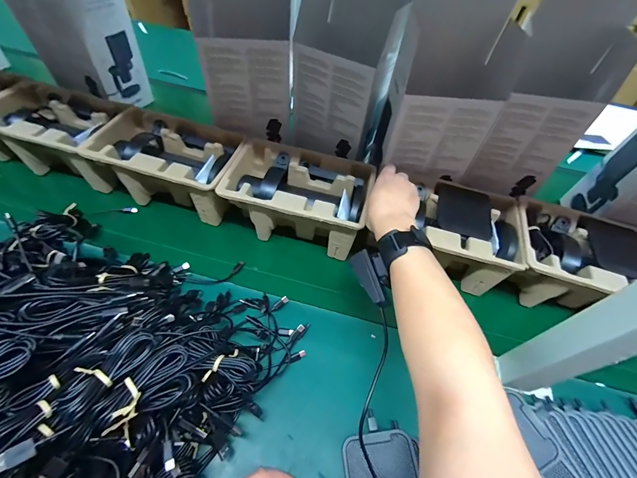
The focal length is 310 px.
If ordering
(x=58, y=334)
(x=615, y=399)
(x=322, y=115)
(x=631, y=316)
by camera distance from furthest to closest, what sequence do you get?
1. (x=322, y=115)
2. (x=615, y=399)
3. (x=58, y=334)
4. (x=631, y=316)

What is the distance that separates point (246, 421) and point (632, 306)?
0.40 metres

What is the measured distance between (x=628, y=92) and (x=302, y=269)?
2.10m

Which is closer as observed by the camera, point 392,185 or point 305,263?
point 392,185

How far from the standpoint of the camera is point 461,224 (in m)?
0.45

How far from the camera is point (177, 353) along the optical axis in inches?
11.93

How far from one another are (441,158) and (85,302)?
522mm

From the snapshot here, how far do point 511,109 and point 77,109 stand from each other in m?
0.75

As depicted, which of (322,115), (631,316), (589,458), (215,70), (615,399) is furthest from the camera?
(322,115)

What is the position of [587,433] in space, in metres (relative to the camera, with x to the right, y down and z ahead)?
(0.312, 0.225, 0.355)

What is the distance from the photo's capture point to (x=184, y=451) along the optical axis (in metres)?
0.33

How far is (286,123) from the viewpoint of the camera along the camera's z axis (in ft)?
1.99

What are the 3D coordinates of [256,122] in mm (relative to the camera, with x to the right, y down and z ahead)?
(-121, -228, 603)

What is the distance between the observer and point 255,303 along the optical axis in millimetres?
450

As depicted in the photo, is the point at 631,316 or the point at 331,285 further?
the point at 331,285

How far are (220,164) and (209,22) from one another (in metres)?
0.27

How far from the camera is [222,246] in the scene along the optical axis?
565 mm

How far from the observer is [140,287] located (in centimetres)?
34.9

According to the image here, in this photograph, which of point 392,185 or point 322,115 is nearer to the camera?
point 392,185

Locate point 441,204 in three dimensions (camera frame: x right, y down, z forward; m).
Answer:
(0.191, -0.053, 0.473)

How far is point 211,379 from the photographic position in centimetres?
32.4

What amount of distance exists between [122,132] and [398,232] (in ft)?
1.65

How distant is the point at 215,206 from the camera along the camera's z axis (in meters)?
0.51
